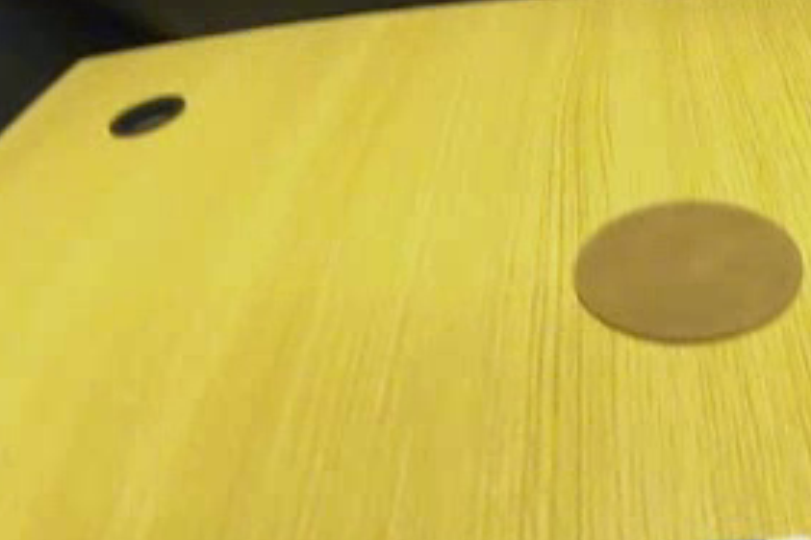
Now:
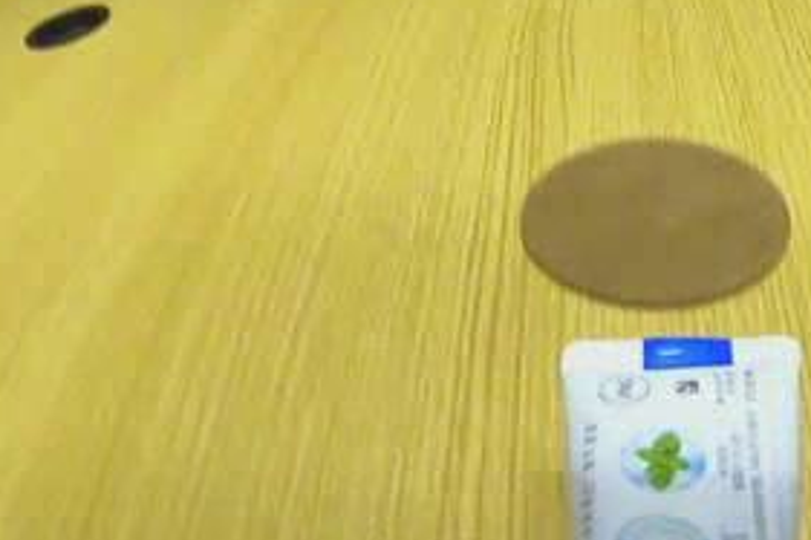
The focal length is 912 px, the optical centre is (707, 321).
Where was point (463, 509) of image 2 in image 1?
[543, 505]
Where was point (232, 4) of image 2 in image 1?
[299, 93]
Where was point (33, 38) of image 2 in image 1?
[115, 128]
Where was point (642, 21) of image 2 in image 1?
[669, 94]
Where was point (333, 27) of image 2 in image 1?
[395, 109]
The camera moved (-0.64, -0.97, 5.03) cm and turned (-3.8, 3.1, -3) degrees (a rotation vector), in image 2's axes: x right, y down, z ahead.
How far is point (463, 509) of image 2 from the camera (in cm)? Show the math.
Same point in image 1: (543, 505)
Lens distortion: too large to triangulate
Depth ≈ 20.3 cm
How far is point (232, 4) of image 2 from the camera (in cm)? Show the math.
Same point in image 1: (299, 93)
Lens distortion: too large to triangulate
Depth ≈ 39.1 cm
